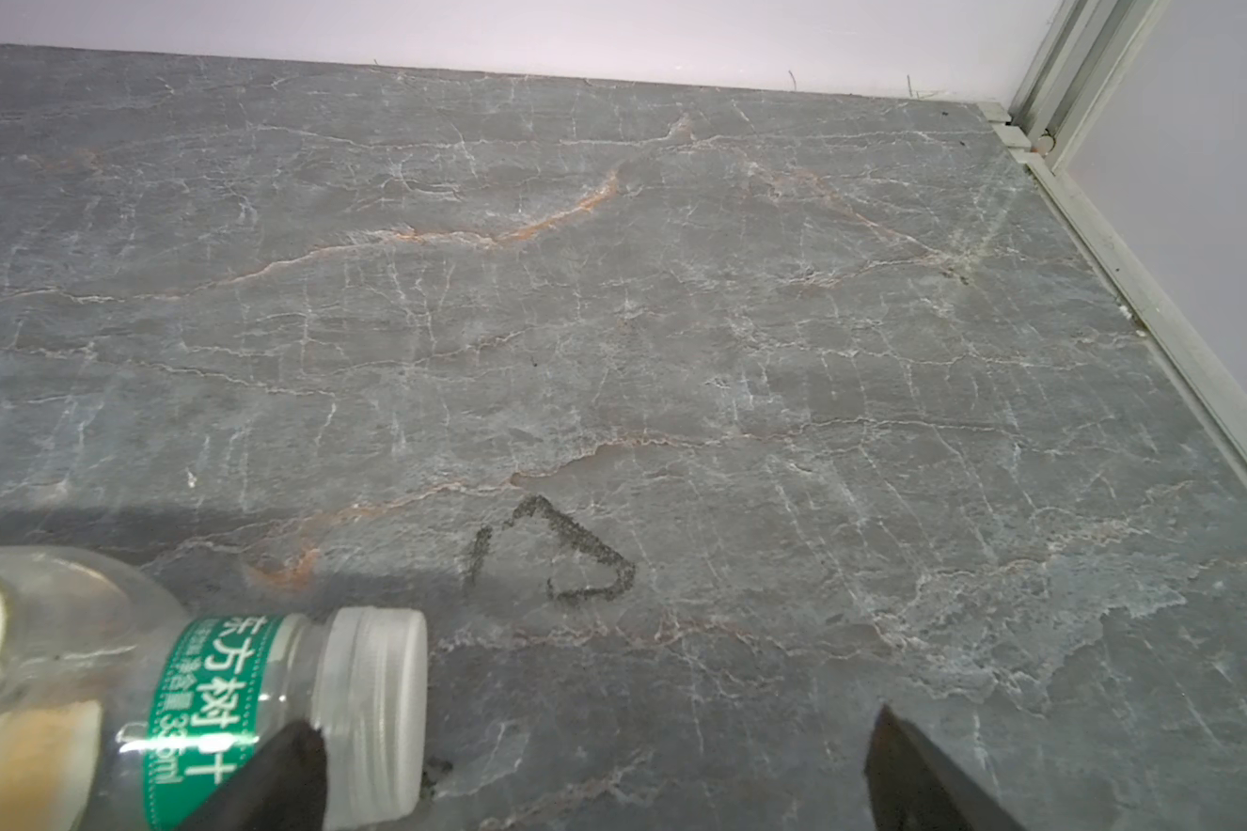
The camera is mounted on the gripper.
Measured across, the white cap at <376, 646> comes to 2 cm.
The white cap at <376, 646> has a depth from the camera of 13 cm.
